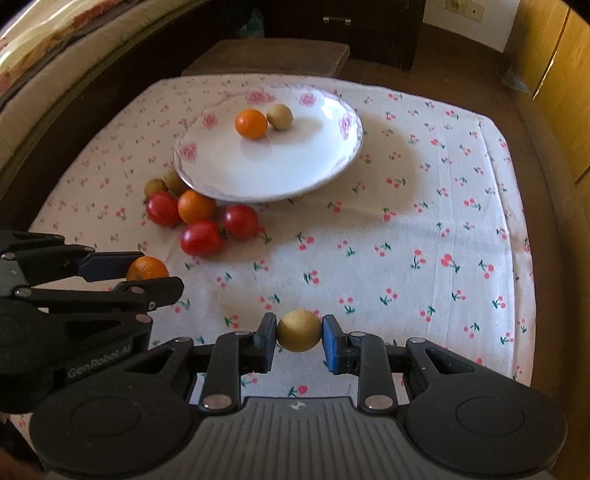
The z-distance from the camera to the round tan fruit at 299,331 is 13.2 cm.
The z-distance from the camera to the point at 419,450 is 4.0 cm.
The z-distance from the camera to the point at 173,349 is 8.0 cm.
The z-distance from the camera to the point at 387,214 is 22.5 cm.
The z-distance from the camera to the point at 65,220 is 24.5 cm.
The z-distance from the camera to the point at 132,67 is 36.0 cm.
